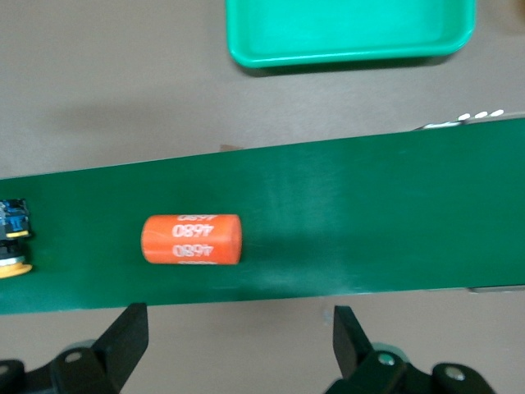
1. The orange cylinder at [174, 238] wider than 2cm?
Yes
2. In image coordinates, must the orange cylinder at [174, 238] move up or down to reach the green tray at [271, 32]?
up
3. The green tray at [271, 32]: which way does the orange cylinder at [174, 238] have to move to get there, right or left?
right
